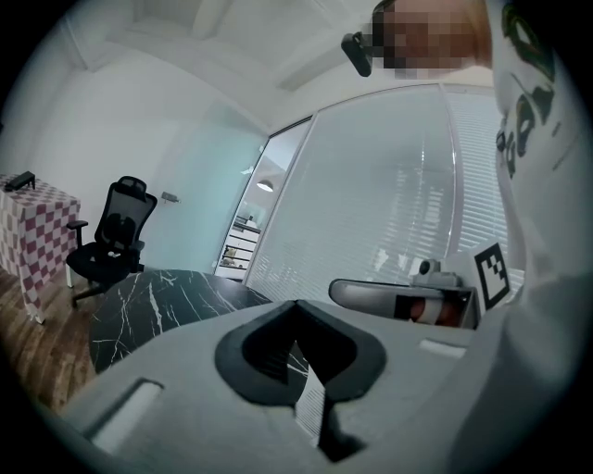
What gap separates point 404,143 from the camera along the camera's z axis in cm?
56.2

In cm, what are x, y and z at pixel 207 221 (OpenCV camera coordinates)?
(-114.4, -15.4, 163.3)

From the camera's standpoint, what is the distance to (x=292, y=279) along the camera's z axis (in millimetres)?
825

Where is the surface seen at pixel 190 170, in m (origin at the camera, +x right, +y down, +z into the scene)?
(-1.241, -0.744, 1.342)

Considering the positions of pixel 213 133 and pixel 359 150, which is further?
pixel 213 133

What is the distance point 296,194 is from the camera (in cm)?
102.2

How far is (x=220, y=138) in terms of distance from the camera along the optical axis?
1.461 metres

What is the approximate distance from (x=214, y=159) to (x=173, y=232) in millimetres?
1031

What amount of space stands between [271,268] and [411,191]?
36.85 inches

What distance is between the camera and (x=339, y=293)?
12.1 centimetres

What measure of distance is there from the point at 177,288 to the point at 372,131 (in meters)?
1.385

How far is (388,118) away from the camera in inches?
25.51

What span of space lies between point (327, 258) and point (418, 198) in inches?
20.34

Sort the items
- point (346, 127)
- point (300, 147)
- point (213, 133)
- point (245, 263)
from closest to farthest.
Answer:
1. point (346, 127)
2. point (300, 147)
3. point (213, 133)
4. point (245, 263)

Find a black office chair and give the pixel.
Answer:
(117,237)

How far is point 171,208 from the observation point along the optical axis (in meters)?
1.298

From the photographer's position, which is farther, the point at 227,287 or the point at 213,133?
the point at 213,133

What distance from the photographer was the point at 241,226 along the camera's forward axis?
2.259 metres
